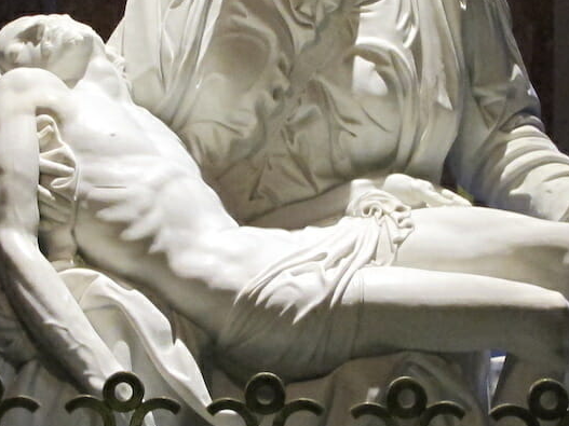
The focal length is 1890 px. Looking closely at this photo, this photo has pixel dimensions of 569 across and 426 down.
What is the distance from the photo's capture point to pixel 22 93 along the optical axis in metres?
3.56

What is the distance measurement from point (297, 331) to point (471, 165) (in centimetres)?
86

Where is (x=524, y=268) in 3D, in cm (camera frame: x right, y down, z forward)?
(44, 10, 345)

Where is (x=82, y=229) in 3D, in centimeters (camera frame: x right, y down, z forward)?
(-37, 3, 346)

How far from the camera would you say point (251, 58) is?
389cm

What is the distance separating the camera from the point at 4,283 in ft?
10.9

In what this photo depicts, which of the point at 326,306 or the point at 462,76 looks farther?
the point at 462,76

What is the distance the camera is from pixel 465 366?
3.44 metres

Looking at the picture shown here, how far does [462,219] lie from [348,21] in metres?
0.58

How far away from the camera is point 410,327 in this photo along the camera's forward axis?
130 inches

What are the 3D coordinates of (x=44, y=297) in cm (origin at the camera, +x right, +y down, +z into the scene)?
(-41, 14, 324)

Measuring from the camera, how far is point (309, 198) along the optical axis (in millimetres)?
3863

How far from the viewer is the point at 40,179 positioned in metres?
3.48

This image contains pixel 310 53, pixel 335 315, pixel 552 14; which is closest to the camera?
pixel 335 315

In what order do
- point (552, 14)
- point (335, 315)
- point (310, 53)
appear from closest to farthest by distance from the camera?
point (335, 315)
point (310, 53)
point (552, 14)

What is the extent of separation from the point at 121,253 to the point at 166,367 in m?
0.25

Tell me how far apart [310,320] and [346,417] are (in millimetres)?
192

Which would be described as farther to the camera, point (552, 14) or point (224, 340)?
point (552, 14)

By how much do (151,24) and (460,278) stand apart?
1.03 meters

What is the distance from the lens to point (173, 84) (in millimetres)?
3930

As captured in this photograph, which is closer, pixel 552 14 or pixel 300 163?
pixel 300 163

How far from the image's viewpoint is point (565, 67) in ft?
21.8

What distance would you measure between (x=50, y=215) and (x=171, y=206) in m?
0.22
